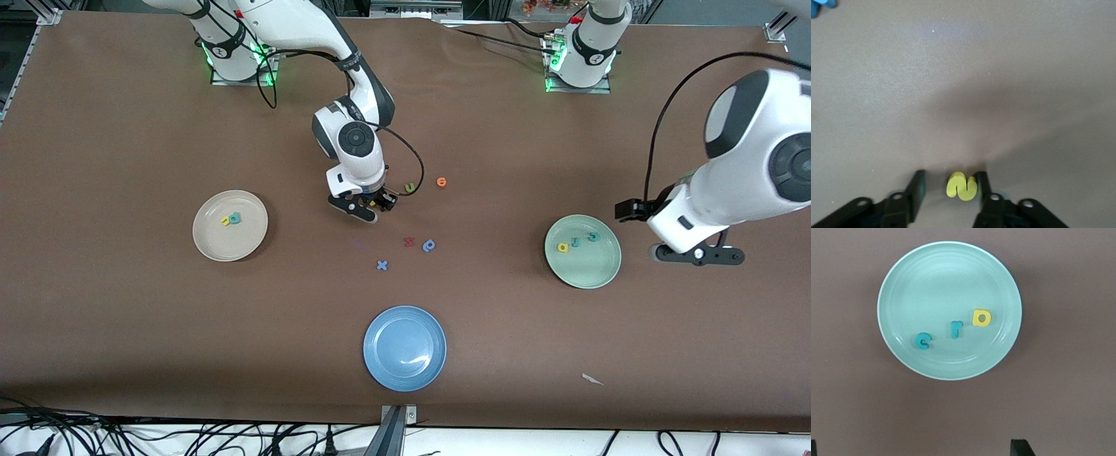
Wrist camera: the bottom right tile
What's the vertical misalignment between the gripper heading and the green plate @ (907, 286), seen in the wrist cam? Round it. -> 9 centimeters up
Tell me the distance from the viewpoint to the green plate @ (907, 286). Round it. -> 46 centimeters
What lateral offset do the fingertips have to make up to be aligned with the green plate @ (907, 286)? Round it. -> 3 centimeters to the left
